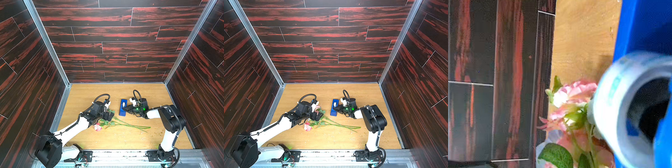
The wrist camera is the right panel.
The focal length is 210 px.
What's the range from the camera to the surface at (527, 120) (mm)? It's about 766 mm away.
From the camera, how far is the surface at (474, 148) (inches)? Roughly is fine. The depth is 29 in.
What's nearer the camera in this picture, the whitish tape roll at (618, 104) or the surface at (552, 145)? Going with the whitish tape roll at (618, 104).
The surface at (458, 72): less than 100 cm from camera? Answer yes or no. Yes
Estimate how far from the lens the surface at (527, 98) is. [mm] Close to 758 mm.
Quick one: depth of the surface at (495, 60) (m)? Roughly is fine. It's about 0.72 m away.
